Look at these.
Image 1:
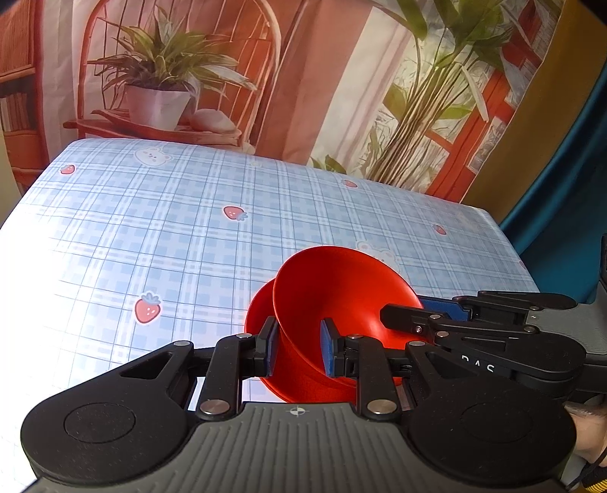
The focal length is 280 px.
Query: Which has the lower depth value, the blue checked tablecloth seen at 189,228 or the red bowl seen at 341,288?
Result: the red bowl
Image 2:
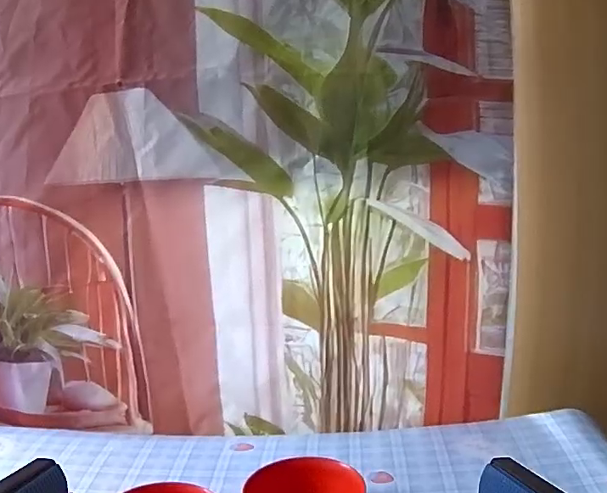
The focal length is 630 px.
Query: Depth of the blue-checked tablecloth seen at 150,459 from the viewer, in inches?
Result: 28.2 inches
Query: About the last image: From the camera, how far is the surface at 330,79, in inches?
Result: 30.0 inches
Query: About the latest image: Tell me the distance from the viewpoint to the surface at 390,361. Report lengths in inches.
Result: 32.6 inches
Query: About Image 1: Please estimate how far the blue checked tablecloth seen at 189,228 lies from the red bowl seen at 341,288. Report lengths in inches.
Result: 6.6 inches
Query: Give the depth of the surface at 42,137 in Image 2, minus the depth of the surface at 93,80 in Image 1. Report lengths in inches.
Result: 18.5 inches
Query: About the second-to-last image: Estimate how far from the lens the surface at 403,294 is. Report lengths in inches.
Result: 7.9 inches
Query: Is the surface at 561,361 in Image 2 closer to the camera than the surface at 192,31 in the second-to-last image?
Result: no
